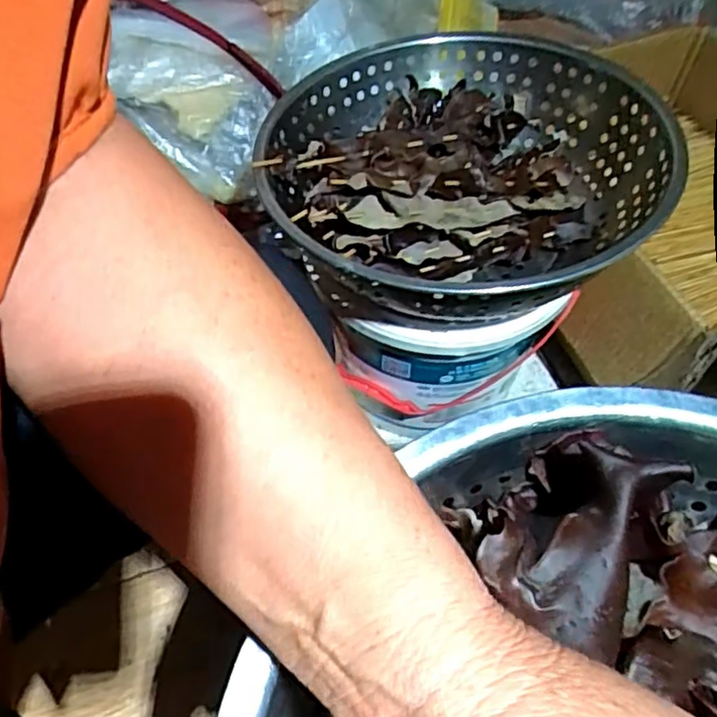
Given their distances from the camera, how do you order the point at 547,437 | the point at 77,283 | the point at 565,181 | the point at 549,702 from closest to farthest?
the point at 549,702 → the point at 77,283 → the point at 547,437 → the point at 565,181

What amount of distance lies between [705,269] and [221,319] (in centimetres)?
64.1

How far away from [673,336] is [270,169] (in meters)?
0.378

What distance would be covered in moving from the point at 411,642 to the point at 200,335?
100 mm

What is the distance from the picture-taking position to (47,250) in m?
0.192

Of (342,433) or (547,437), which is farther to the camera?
(547,437)

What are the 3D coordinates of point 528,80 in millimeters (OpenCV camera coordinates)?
(162, -265, 619)

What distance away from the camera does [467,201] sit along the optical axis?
53.3 centimetres

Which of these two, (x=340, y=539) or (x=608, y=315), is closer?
(x=340, y=539)

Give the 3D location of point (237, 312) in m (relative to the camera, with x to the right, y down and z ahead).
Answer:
(-0.036, -0.014, 0.195)

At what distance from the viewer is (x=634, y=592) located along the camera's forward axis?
0.903 ft

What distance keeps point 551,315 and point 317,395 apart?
40.9 cm

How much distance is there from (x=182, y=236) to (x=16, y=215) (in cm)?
4.5

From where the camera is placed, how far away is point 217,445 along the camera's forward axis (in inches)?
7.11

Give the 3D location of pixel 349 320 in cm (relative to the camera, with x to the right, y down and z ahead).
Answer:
(-0.8, -3.2, 55.8)

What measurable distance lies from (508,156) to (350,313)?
0.649 feet

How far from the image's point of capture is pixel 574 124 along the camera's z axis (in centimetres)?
60.9

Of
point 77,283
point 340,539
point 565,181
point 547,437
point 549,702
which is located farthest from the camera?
point 565,181

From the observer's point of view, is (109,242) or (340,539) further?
(109,242)

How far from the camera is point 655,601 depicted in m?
0.264

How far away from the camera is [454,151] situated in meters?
0.551

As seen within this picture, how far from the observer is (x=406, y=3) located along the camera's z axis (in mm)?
836

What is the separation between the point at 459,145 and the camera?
0.556m
